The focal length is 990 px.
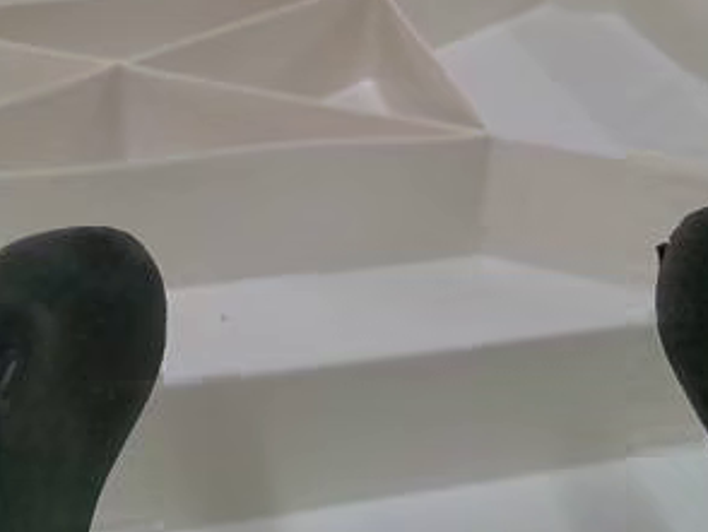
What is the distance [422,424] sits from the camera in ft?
0.54

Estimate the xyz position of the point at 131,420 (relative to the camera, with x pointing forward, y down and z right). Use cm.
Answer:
(9.8, 1.5, -2.2)

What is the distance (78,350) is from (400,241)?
14.2 cm

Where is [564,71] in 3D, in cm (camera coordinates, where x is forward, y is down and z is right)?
(30.5, -6.1, 6.6)

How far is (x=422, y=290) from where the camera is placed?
0.695 feet

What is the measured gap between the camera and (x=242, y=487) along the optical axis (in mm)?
160

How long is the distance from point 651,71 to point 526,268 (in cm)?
11.8

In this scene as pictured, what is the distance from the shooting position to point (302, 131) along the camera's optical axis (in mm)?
228

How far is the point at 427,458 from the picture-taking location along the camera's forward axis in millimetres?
166

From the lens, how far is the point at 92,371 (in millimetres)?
84

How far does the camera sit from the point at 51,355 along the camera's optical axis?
75 millimetres

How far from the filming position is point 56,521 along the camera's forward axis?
2.97 inches

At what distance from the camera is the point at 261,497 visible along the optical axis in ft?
0.53

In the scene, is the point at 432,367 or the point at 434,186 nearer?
the point at 432,367

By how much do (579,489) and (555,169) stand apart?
76 millimetres

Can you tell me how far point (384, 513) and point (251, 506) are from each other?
0.070 feet

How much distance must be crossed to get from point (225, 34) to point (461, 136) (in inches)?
3.48

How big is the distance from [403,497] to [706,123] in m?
0.16

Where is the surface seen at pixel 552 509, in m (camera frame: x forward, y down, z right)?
(0.163, 0.039, 0.032)
